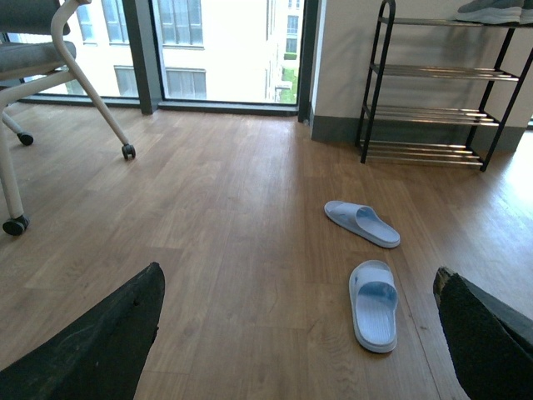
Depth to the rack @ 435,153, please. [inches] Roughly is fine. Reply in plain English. The depth of the rack @ 435,153 is 56 inches.
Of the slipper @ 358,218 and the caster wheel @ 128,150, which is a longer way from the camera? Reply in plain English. Between the caster wheel @ 128,150 and the slipper @ 358,218, the one that lies farther from the camera is the caster wheel.
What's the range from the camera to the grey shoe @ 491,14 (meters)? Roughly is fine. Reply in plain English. Seen from the camera, the grey shoe @ 491,14 lies at a depth of 1.01 meters.
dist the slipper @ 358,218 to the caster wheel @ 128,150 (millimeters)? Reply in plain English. As the crow flies, the slipper @ 358,218 to the caster wheel @ 128,150 is 937 millimeters.
